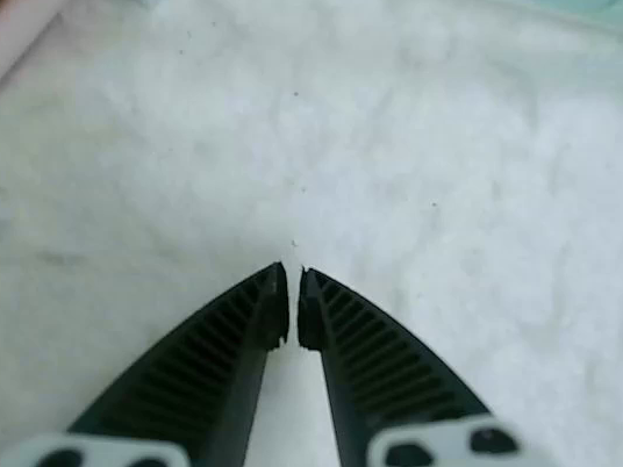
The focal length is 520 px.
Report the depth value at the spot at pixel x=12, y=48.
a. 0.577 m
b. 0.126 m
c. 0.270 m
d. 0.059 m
b. 0.126 m
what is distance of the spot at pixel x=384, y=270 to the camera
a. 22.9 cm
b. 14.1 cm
b. 14.1 cm
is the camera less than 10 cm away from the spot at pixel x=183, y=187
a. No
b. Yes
a. No
